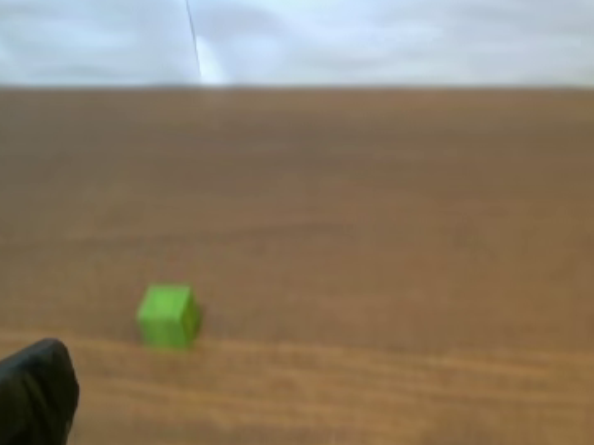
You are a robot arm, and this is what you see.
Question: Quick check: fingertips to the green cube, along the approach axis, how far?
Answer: ~7.1 inches

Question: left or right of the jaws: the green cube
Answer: Left

